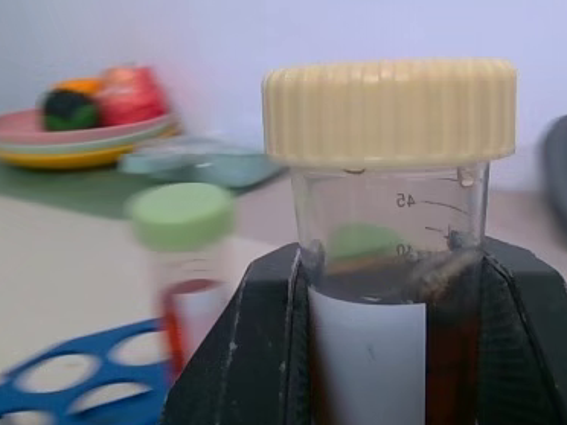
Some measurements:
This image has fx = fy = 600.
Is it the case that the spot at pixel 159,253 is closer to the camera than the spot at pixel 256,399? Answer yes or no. No.
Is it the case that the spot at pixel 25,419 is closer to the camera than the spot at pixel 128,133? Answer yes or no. Yes.
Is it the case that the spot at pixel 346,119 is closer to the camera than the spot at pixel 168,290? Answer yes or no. Yes.
